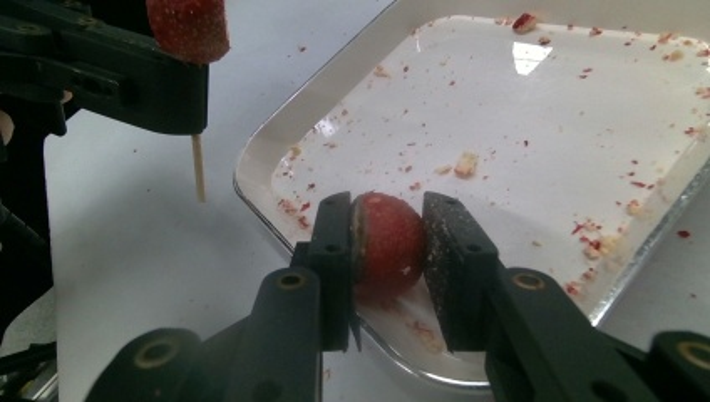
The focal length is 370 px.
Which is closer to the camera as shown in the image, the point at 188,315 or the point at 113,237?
the point at 188,315

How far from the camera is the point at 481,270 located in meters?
0.07

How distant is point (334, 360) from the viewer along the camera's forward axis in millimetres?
113

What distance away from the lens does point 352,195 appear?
0.475 ft

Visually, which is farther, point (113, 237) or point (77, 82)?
point (113, 237)

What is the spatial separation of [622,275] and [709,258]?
0.088 feet

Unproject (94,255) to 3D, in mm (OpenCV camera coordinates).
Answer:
(-152, 32, 211)

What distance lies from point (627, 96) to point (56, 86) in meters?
0.18

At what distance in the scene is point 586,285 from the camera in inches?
3.62

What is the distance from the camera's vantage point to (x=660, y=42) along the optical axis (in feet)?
0.41

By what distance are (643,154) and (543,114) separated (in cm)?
3.3

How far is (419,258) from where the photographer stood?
8.8 cm

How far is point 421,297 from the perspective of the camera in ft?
0.35

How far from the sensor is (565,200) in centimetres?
10.7

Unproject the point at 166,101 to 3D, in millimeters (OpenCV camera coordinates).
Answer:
(-54, -28, 104)

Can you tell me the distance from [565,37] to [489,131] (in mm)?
54

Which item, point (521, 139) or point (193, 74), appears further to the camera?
point (521, 139)

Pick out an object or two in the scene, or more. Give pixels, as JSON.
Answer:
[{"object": "upright skewer", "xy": [200, 168]}]
